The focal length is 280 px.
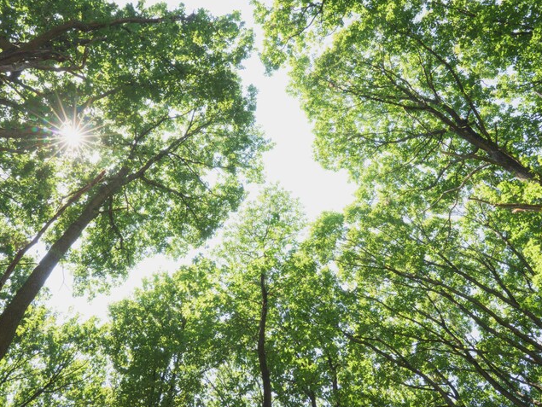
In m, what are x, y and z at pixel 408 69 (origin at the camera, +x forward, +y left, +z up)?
(12.48, -6.09, 5.94)

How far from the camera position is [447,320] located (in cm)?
1606

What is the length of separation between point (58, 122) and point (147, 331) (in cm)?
1166

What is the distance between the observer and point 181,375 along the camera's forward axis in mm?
12849

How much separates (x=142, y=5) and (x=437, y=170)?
1309 centimetres

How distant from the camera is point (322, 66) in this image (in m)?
11.9

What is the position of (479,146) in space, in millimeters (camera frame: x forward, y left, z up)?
(8429, -6226, 1710)

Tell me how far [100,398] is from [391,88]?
891 inches

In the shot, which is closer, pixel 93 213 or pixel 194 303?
pixel 93 213

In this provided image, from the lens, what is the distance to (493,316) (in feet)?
29.0

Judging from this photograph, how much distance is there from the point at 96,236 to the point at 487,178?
17.7 meters

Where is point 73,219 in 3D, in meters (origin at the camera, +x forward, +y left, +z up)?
(11.34, 7.95, -0.65)

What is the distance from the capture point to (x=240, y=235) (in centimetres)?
1449

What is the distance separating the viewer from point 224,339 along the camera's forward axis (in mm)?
10435

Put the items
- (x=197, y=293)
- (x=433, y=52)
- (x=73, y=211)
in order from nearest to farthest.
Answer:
(x=433, y=52) < (x=73, y=211) < (x=197, y=293)

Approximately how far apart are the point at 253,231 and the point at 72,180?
28.3 feet

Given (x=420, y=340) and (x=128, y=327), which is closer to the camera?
(x=420, y=340)

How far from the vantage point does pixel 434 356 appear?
1036 centimetres

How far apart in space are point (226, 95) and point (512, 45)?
9.32 metres

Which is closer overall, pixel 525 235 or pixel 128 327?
pixel 525 235

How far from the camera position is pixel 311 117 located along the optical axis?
42.6ft

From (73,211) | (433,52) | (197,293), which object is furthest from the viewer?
(197,293)

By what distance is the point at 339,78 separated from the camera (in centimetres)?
1216
